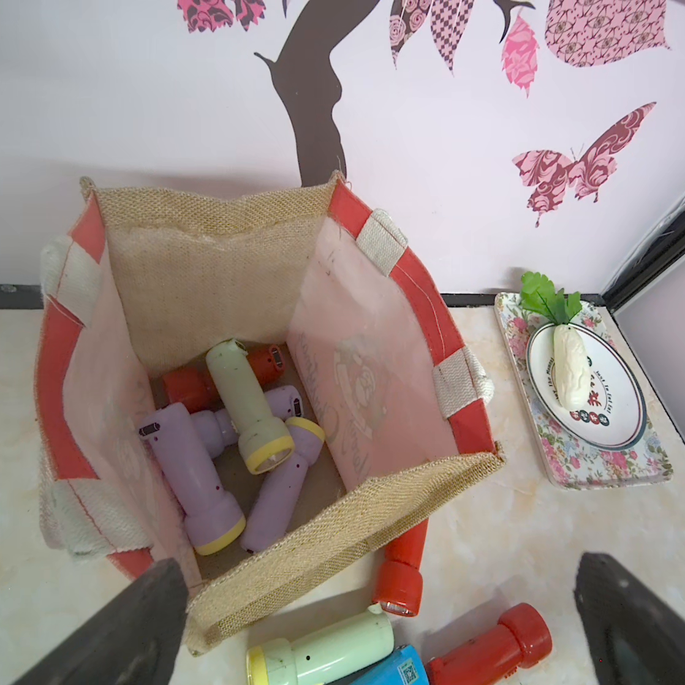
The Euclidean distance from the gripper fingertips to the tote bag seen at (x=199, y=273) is 279 millimeters.
